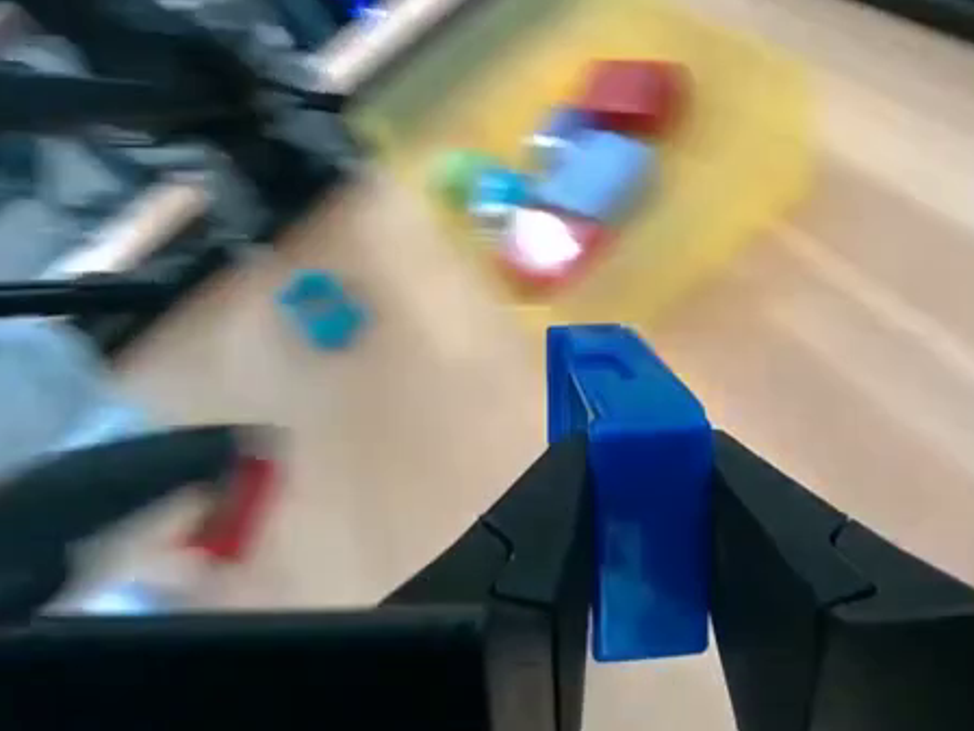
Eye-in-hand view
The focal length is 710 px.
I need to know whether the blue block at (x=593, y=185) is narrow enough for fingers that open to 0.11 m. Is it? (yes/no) Yes
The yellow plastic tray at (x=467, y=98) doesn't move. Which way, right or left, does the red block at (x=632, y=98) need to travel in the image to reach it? Left
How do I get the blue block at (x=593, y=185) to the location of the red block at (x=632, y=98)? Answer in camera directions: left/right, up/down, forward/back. Right: 0.024 m, up: 0.059 m and forward: 0.028 m
